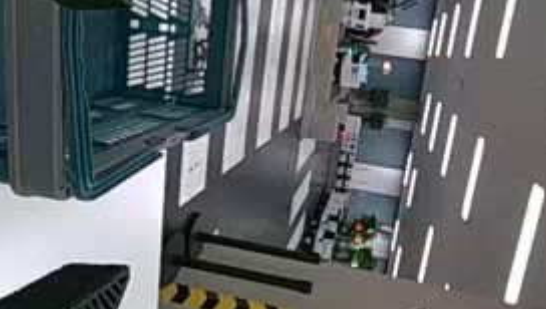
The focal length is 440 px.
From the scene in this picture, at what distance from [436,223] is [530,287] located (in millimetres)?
4663

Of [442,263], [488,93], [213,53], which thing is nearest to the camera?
[213,53]

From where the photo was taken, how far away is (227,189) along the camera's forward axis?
12.035ft

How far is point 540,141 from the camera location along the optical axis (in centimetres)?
405.4

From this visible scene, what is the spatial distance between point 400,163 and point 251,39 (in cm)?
982.8

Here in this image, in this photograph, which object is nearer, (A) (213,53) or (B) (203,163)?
(A) (213,53)

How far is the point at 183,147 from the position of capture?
2663mm

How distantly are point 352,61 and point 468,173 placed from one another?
3.689 meters

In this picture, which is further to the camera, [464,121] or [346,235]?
[346,235]

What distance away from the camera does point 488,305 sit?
2952 millimetres

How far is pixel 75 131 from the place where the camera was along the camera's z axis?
0.842ft

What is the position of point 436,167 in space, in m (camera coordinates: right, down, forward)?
(3.547, 0.278, 9.272)

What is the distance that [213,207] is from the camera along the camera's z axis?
3.410 metres

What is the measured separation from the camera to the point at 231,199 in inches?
151.78

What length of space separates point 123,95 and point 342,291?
2702 millimetres

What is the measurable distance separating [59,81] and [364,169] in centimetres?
1287.2

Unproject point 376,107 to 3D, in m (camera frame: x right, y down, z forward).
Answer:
(3.009, -1.380, 12.472)

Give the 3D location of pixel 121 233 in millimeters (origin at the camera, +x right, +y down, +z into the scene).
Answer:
(-216, 113, 640)

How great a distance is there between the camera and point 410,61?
39.577 feet

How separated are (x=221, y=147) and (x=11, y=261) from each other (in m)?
2.918

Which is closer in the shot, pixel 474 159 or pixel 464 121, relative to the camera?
pixel 474 159

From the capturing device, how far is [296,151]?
22.135ft

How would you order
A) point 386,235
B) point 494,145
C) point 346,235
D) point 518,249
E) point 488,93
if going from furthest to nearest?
point 386,235
point 346,235
point 488,93
point 494,145
point 518,249
